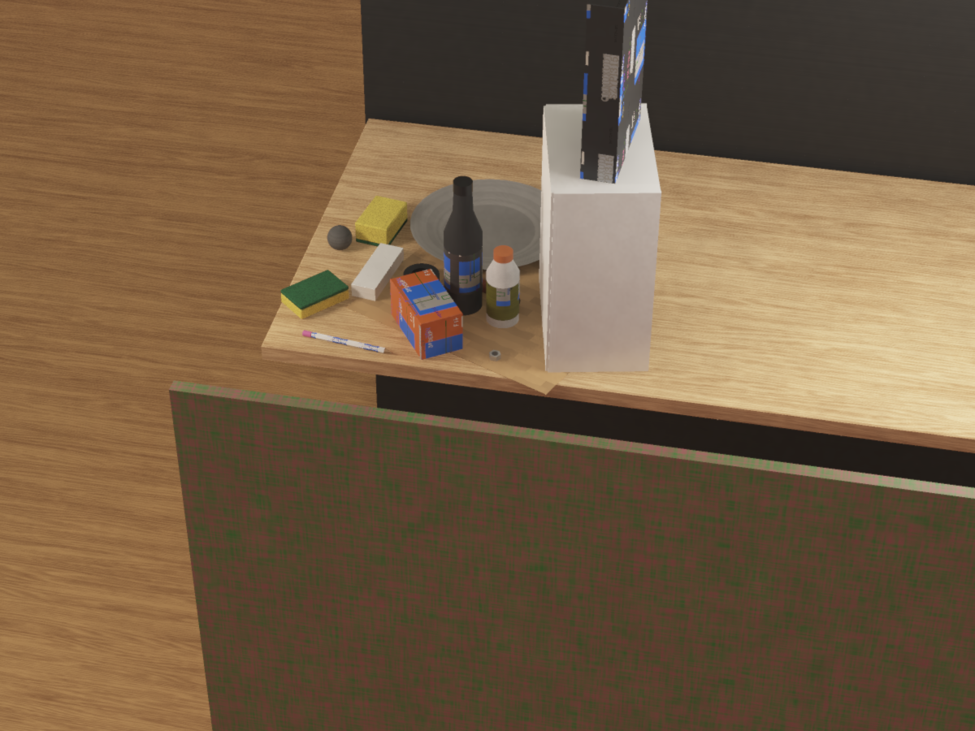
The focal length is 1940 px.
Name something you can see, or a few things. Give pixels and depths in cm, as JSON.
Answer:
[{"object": "ball", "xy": [340, 237], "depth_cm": 314.8}]

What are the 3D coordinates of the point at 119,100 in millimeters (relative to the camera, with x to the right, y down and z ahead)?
(-941, -677, 4956)

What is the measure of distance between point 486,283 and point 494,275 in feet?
0.382

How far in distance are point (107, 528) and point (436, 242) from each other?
99.4 cm

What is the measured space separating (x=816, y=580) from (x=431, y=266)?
873mm

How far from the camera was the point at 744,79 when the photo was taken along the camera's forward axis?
331.2 cm

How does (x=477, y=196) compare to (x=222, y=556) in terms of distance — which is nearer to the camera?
(x=222, y=556)

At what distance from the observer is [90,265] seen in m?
4.397

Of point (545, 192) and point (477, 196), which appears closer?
point (545, 192)

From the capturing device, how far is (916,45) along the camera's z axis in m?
3.208

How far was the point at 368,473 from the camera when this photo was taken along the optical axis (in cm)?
261.4

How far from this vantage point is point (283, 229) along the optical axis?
451.1 cm

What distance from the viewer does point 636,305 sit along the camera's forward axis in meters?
2.856

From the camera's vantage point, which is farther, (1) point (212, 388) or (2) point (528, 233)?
(2) point (528, 233)

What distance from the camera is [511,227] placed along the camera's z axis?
3.222 meters

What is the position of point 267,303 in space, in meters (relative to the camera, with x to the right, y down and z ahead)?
(-0.486, -0.137, 4.289)

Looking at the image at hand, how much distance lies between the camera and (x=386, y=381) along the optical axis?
3.895 metres

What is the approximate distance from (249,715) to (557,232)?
0.889 meters
